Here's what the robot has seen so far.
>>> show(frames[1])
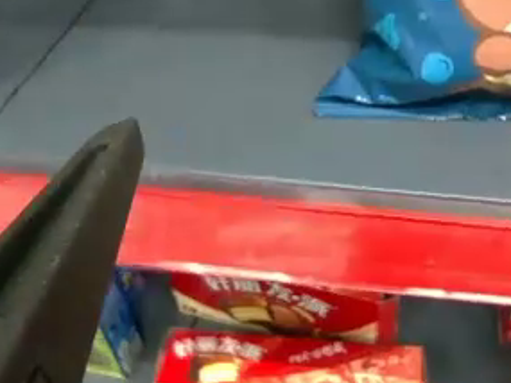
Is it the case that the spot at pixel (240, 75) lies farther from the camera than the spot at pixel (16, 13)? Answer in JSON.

{"result": false}

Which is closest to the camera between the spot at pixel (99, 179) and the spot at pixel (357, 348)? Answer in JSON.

{"result": "spot at pixel (99, 179)"}

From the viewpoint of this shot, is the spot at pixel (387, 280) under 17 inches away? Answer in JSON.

{"result": true}

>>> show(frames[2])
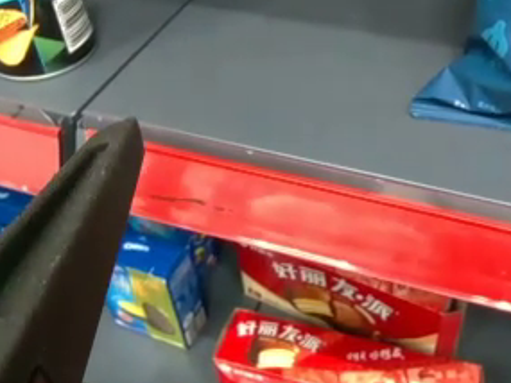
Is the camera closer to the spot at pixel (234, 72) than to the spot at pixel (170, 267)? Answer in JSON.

{"result": true}

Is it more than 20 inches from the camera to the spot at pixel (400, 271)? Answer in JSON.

{"result": false}

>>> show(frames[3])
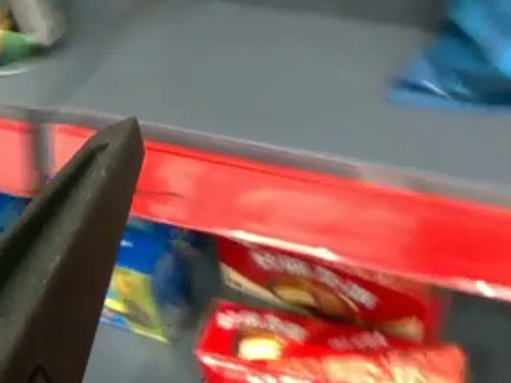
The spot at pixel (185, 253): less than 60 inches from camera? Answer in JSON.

{"result": true}

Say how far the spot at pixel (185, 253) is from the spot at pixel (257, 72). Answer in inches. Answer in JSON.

{"result_in": 14.6}

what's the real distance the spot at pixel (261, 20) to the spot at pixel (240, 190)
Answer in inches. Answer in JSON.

{"result_in": 4.8}

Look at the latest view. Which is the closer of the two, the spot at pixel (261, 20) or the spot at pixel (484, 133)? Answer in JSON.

{"result": "spot at pixel (484, 133)"}

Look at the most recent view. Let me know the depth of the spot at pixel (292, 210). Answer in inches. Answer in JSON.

{"result_in": 11.1}

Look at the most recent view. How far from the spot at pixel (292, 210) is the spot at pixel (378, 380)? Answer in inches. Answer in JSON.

{"result_in": 10.7}

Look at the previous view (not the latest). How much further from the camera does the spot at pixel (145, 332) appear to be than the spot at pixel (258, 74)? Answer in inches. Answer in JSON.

{"result_in": 13.1}

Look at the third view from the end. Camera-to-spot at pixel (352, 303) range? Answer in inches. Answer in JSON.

{"result_in": 22.0}

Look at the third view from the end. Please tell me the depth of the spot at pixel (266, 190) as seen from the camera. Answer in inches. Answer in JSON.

{"result_in": 10.8}

